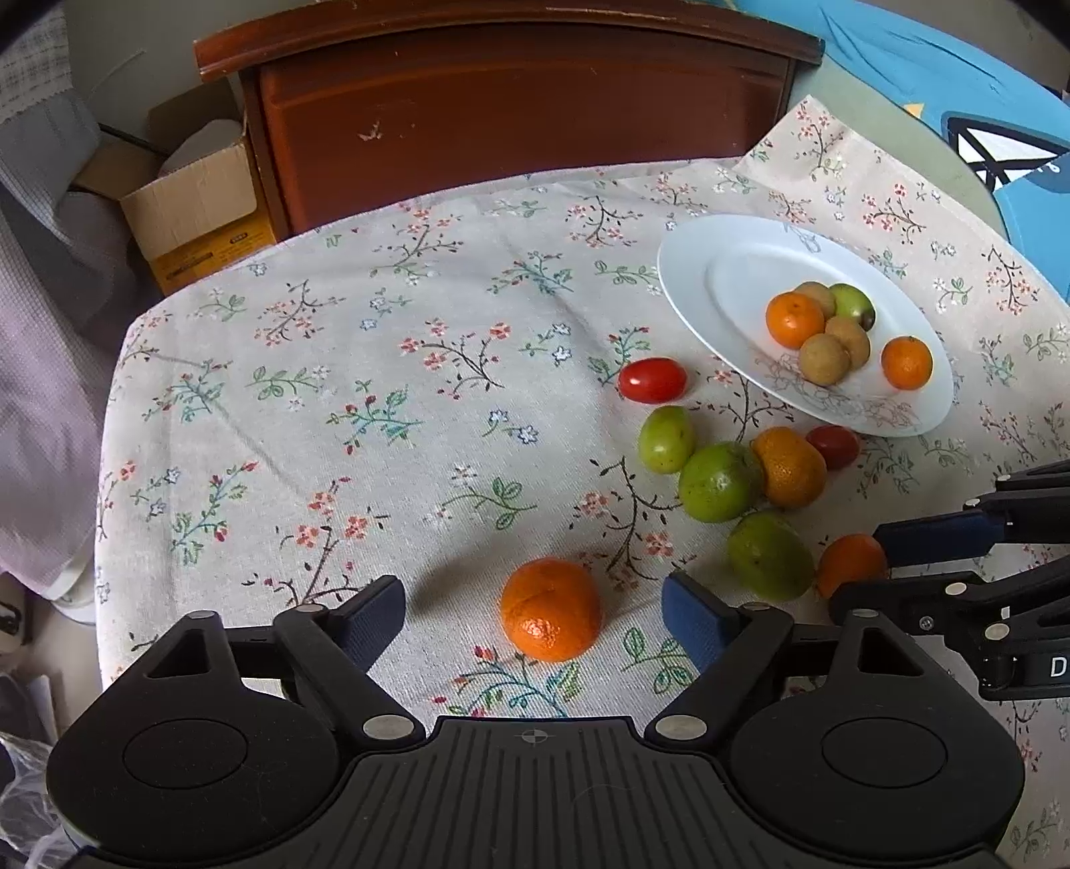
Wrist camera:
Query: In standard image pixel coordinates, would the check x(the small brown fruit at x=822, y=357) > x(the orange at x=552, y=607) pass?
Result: yes
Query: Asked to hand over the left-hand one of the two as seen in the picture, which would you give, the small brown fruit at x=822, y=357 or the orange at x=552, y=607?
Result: the orange
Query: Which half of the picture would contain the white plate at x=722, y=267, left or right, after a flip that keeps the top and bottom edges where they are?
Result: left
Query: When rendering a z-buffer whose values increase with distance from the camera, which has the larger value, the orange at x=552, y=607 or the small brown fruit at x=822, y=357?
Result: the small brown fruit
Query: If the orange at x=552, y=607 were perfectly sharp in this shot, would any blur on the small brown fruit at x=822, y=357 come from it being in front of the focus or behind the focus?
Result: behind the focus
